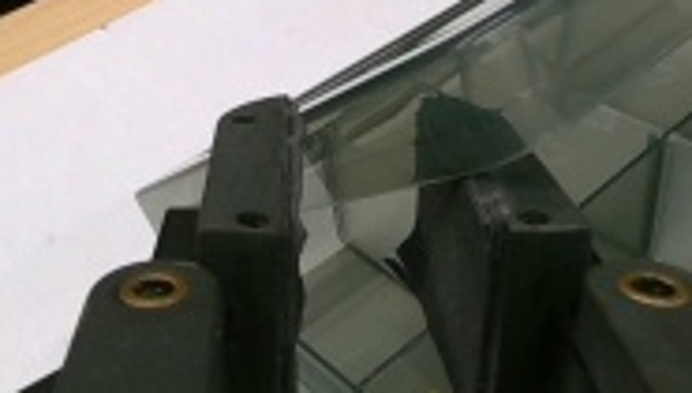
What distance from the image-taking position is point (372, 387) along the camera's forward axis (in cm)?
15.0

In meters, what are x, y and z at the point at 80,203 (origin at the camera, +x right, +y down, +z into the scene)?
(-0.086, 0.002, 0.260)

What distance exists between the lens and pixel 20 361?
0.21 meters

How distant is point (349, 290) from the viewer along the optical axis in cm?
21.8

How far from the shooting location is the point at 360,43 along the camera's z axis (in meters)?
0.31

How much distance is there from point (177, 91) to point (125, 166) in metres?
0.04

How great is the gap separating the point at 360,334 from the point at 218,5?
0.643 feet

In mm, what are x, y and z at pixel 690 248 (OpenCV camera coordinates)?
(83, 12, 201)

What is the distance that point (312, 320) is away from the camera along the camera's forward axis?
21.1 cm

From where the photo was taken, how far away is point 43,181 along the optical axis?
0.27 meters

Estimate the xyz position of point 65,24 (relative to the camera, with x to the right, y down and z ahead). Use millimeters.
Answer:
(-142, -87, 402)

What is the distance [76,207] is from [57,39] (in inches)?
6.51

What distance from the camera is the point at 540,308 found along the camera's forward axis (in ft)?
0.27

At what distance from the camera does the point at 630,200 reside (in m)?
0.19

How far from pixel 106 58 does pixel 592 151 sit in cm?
20.8

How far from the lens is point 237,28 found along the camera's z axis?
334mm
